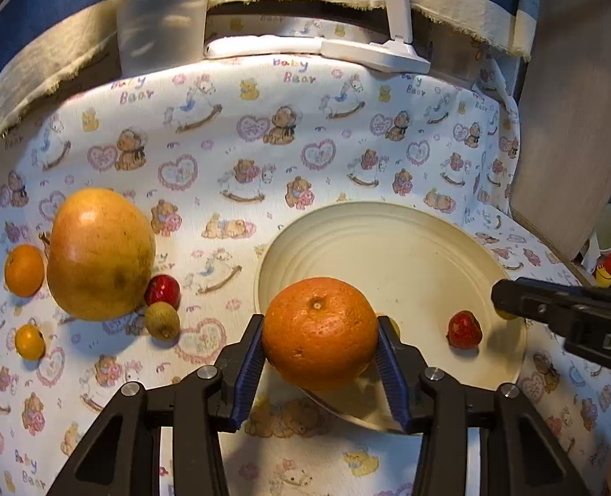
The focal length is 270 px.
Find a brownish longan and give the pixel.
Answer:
[162,320]

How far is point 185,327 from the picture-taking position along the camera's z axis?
16.1 centimetres

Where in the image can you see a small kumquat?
(29, 342)

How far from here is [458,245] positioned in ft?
0.705

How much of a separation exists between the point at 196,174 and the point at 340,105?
0.144m

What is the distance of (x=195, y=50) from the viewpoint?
169 millimetres

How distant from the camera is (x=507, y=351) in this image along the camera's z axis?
135mm

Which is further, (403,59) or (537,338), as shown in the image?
(403,59)

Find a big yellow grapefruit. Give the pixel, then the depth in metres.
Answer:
(100,253), 0.114 metres

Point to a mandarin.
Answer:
[24,269]

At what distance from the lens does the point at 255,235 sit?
23.5 centimetres

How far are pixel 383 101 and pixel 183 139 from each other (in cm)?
19.2

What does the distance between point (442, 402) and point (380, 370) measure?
0.127 ft

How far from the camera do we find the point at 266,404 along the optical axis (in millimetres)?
129

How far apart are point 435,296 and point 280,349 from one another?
0.471 feet

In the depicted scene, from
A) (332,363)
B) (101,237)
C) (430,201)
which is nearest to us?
(332,363)

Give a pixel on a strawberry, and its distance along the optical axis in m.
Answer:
(162, 290), 0.161 m

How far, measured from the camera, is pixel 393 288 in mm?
194

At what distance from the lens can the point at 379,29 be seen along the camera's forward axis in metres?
0.274

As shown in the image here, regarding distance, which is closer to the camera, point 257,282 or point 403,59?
point 257,282

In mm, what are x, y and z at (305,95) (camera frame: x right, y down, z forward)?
(-1, -132, 204)

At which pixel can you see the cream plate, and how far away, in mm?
(406, 248), 223 mm

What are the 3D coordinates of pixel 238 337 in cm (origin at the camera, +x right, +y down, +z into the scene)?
(-4.3, 5.6, 16.0)
